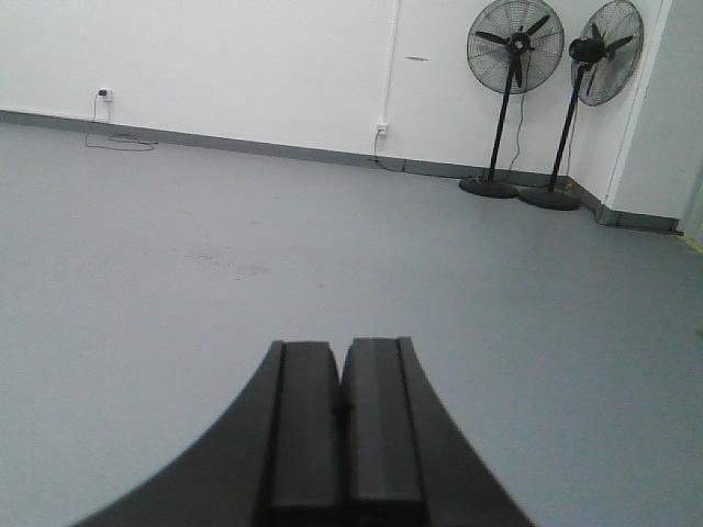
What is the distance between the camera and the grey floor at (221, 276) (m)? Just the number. 2.13
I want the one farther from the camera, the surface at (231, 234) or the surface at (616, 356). surface at (231, 234)
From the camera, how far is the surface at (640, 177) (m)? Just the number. 3.04
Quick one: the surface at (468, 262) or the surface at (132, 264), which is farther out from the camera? surface at (468, 262)
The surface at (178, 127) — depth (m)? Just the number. 3.98
